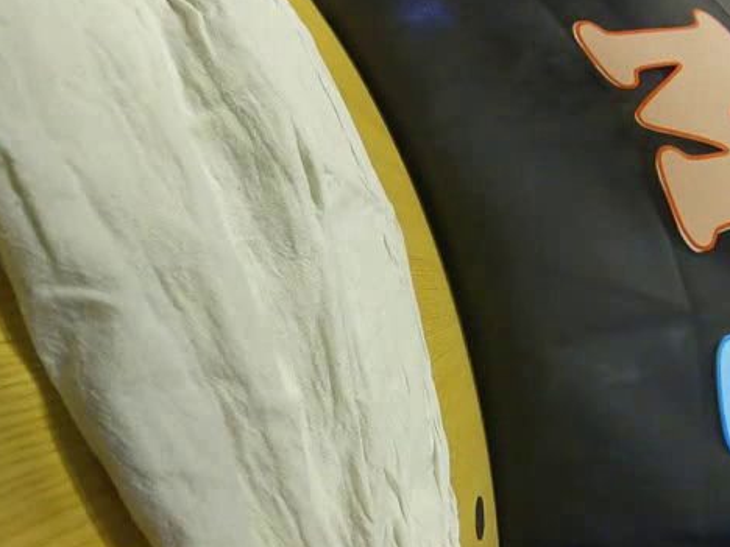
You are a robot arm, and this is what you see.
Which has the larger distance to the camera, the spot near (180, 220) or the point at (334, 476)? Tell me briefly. The point at (334, 476).
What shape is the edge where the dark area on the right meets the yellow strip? A smooth curve
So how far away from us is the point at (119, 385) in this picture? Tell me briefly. About 0.106 m.
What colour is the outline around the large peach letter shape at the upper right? The outline is orange.
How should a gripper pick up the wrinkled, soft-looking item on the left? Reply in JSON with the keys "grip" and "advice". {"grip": "gentle pinch on a fold", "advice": "Close the jaws slowly on a raised crease, then lift steadily so it doesn't slip or snag."}
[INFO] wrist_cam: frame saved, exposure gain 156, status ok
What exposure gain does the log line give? A gain of 156
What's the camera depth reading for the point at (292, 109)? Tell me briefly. 0.250 m or so.
